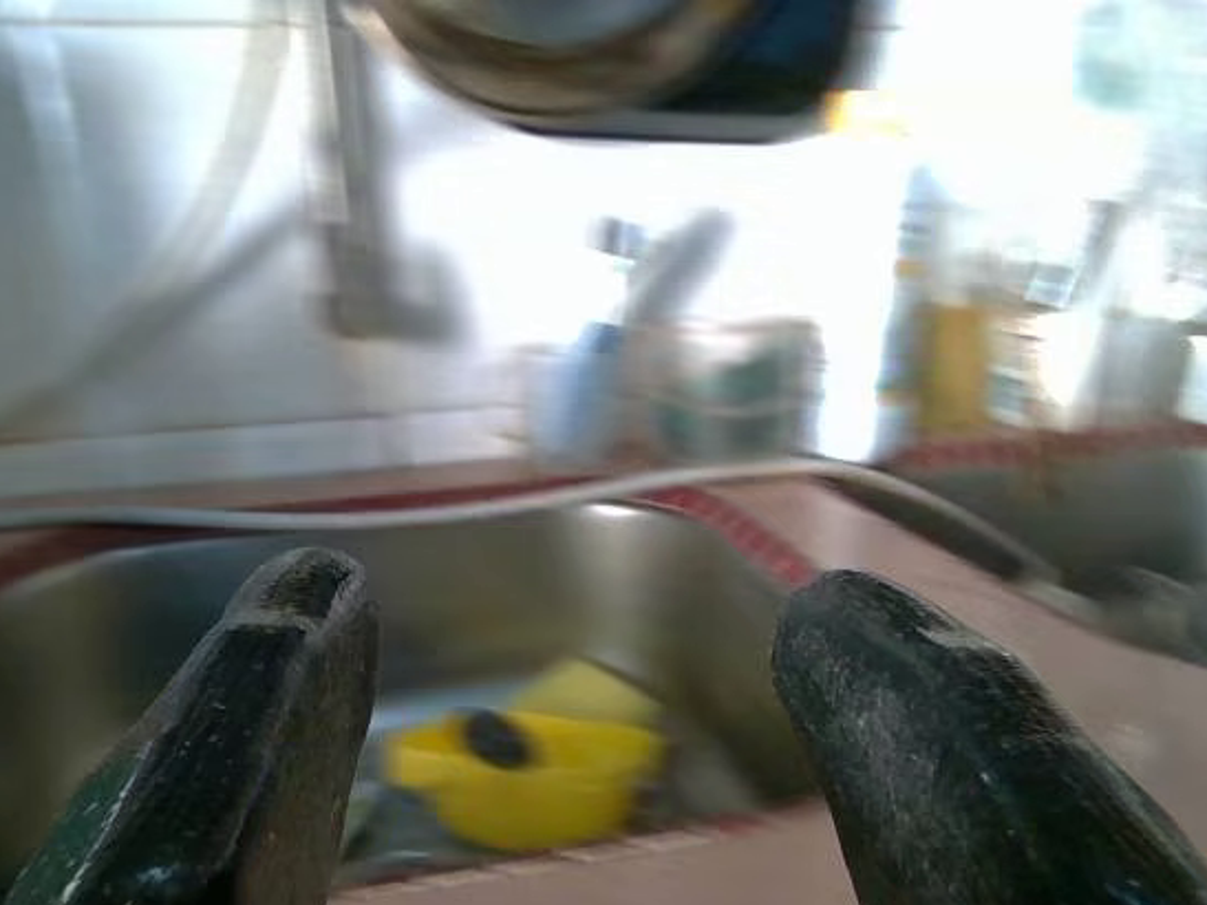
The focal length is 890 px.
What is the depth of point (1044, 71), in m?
0.587
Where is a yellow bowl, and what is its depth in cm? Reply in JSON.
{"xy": [563, 800], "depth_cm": 42.0}
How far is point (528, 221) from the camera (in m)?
0.586
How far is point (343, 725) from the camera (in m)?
0.086
